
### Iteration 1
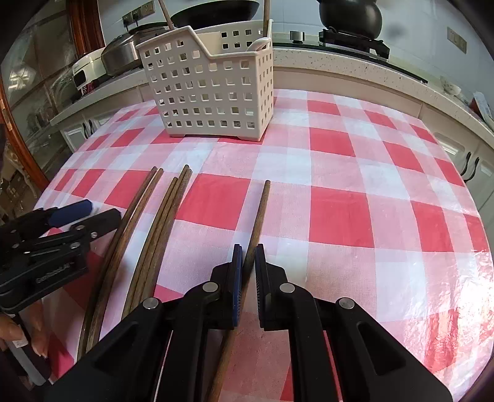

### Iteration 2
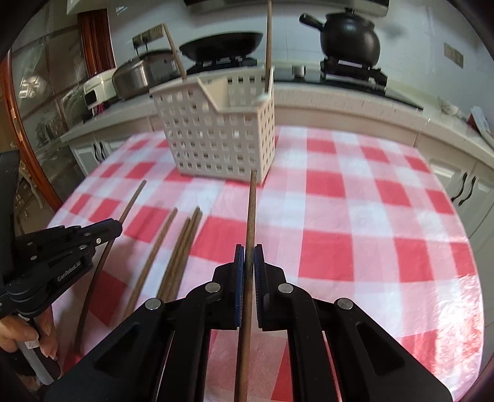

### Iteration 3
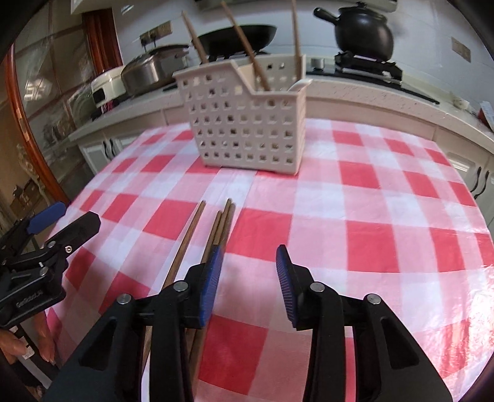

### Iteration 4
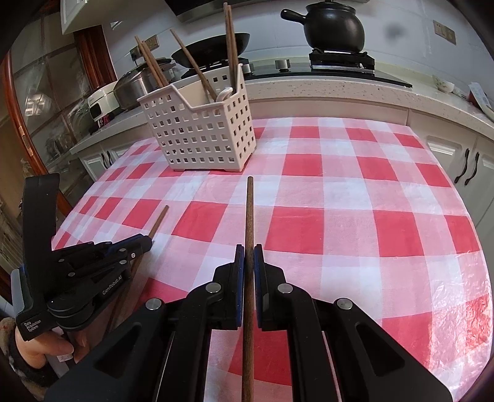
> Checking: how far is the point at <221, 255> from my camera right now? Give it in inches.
7.1in
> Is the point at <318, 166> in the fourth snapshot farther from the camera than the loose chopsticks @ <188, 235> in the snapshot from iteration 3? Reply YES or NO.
YES
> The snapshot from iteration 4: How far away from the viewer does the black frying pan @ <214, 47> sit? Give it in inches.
17.9in
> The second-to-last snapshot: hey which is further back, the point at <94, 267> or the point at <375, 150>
the point at <375, 150>
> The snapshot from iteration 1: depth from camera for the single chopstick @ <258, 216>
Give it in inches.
5.9in
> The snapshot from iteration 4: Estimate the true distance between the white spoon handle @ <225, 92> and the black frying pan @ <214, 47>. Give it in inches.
18.8in
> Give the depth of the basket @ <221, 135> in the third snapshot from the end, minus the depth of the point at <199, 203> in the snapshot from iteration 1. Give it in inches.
2.1in
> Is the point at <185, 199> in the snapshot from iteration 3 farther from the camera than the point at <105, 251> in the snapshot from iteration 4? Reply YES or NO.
YES
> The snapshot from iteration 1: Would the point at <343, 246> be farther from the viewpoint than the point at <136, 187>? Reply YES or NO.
NO
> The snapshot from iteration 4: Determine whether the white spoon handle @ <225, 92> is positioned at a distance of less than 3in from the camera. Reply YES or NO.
NO
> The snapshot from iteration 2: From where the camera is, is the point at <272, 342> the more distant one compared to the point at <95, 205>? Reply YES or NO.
NO
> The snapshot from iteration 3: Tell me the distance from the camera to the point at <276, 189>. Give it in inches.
8.8in
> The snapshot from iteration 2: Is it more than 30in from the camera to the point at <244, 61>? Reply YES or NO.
NO
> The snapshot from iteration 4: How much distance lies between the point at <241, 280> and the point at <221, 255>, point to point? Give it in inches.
4.0in
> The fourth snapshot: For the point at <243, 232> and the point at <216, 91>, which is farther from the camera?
the point at <216, 91>
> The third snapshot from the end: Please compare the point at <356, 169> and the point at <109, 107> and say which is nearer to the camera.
the point at <356, 169>
